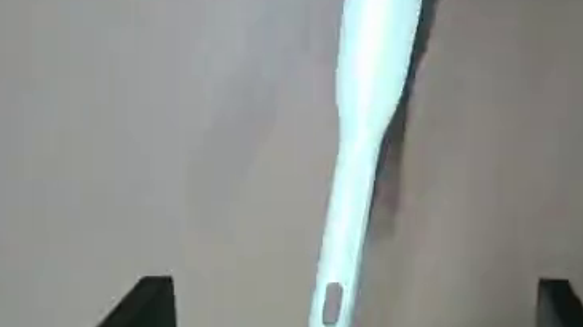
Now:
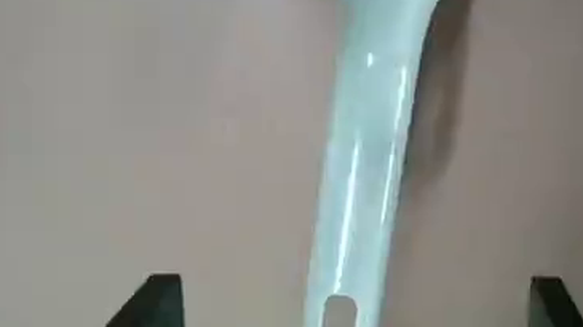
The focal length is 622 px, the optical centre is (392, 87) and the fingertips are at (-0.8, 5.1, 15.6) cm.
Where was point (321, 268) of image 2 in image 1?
[325, 261]
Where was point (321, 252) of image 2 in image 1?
[326, 249]
